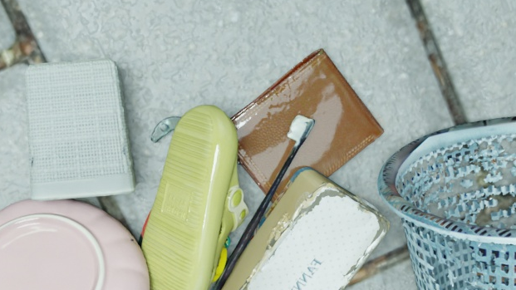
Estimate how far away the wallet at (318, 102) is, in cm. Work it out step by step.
Edge pixels: (247, 173), (353, 88)
Real span ≈ 12.4 cm
Span in pixels = √((353 − 247)² + (173 − 88)²) = 136 px
Focal length ≈ 760 px
Distance from the camera = focal length × real span ÷ span in pixels = 760 × 12.4 ÷ 136 = 69.3 cm
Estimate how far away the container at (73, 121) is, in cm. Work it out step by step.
Edge pixels: (80, 62), (80, 198)
Real span ≈ 12.0 cm
Span in pixels = 198 − 62 = 136 px
Distance from the camera = focal length × real span ÷ span in pixels = 760 × 12.0 ÷ 136 = 67.1 cm
